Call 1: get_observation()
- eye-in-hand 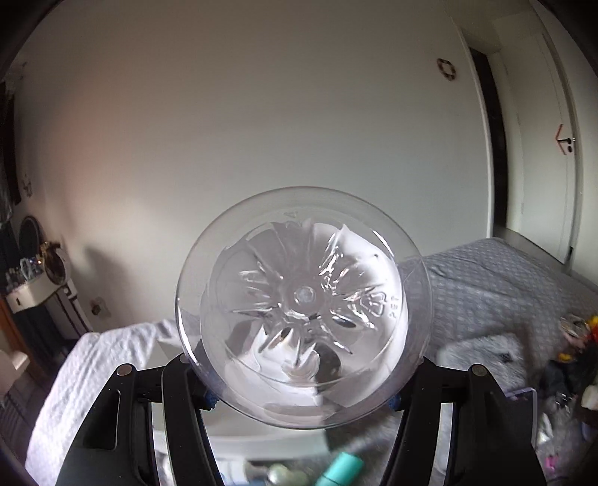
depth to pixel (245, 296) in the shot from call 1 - 0.082 m.
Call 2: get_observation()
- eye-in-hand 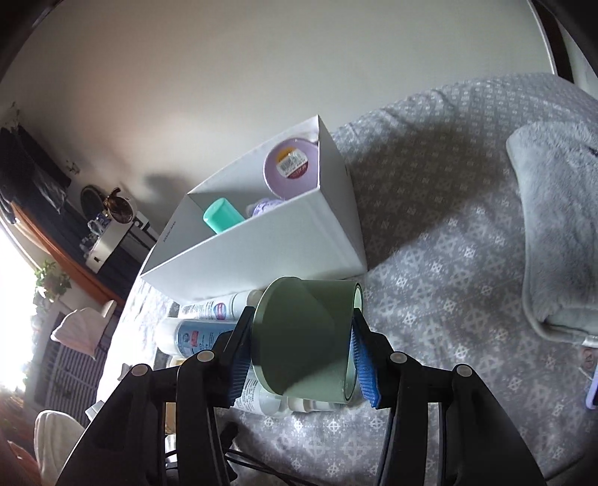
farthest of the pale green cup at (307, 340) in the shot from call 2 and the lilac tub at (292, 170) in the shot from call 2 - The lilac tub.
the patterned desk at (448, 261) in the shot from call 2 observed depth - 0.189 m.
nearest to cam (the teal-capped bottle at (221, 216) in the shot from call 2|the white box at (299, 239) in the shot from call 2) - The white box.
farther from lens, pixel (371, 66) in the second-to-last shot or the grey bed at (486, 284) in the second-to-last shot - Pixel (371, 66) in the second-to-last shot.
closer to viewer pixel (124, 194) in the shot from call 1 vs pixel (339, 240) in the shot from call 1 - Pixel (339, 240) in the shot from call 1.
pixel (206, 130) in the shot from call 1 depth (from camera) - 0.947 m.
